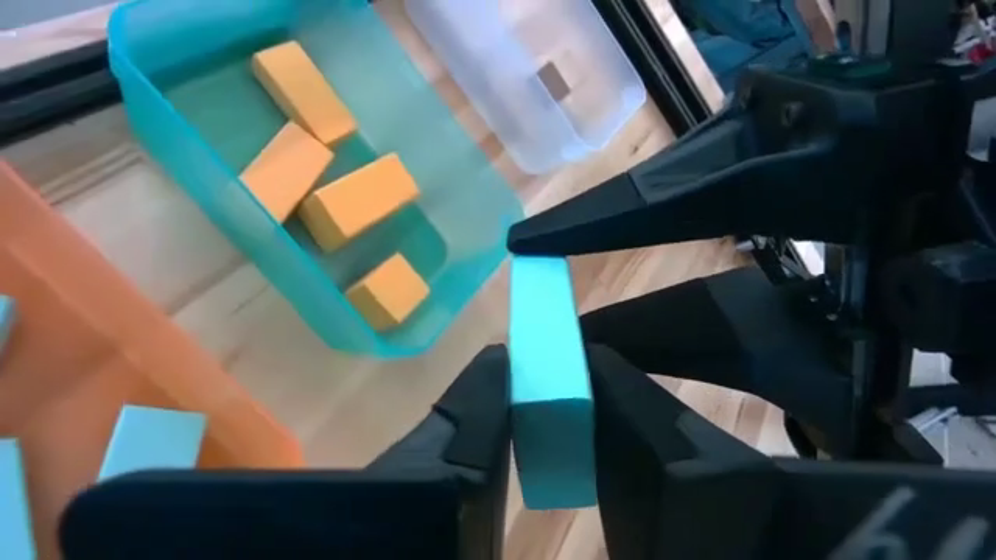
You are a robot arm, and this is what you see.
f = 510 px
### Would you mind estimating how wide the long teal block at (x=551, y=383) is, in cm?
Looks like 1.3cm.

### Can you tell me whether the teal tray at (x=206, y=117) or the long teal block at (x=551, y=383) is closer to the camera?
I'd say the long teal block.

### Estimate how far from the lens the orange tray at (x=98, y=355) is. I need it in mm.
That's 214mm.

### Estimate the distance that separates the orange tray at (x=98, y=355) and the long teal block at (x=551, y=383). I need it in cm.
Around 22.2cm, point to point.

